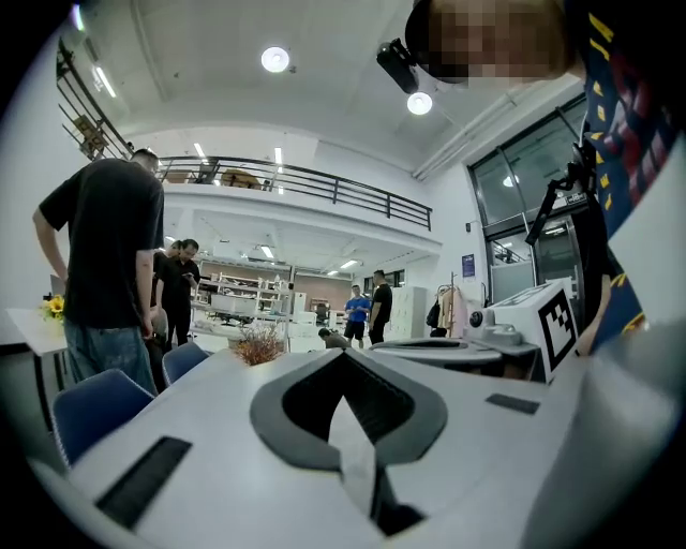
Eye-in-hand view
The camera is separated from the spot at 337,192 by 297.1 cm.
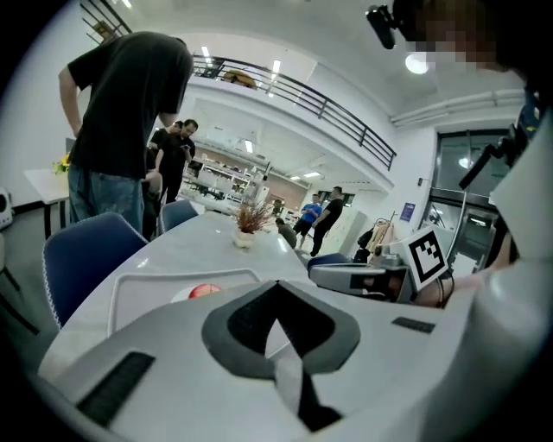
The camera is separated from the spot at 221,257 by 47.5 cm.
